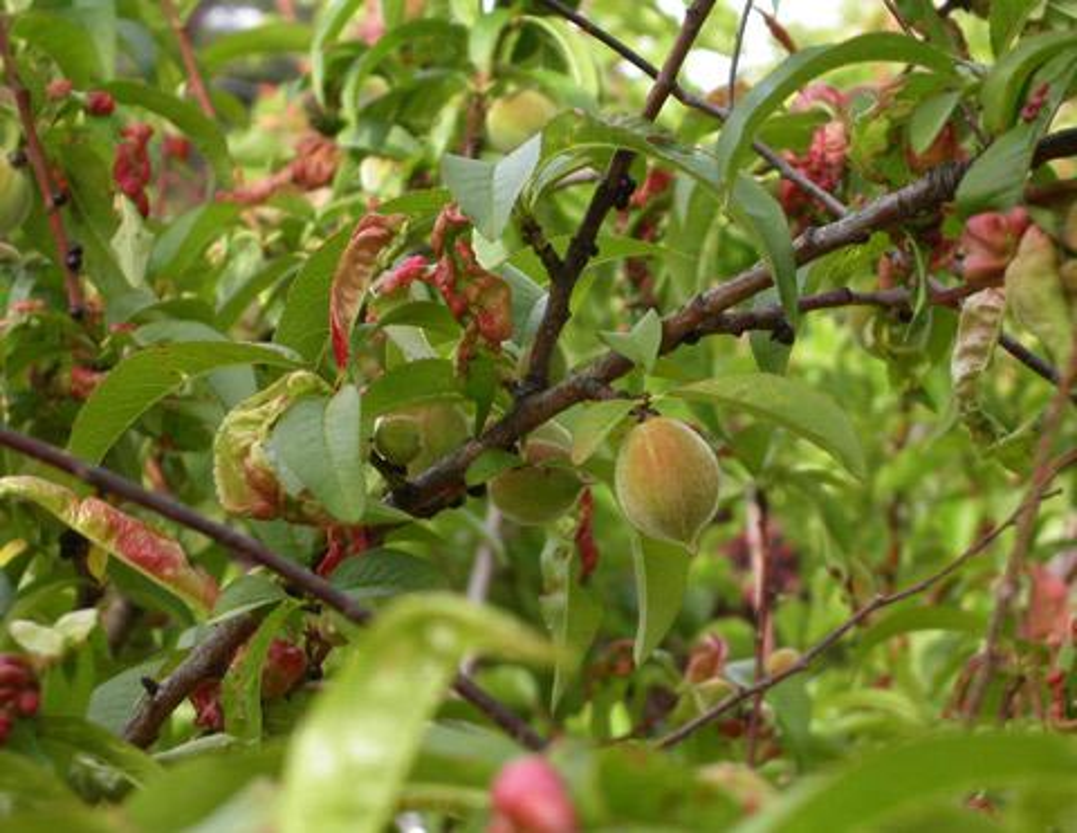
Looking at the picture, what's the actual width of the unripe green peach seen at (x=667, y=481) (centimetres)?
3.3 centimetres
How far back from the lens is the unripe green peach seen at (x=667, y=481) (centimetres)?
62.2 centimetres
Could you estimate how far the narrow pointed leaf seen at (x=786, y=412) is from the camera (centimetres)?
60.3 centimetres
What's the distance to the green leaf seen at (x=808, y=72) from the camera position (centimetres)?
60.1 centimetres
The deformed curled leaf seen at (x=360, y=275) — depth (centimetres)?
62.8 centimetres
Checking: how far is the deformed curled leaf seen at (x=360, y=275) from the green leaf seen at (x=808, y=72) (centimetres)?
15.2 centimetres
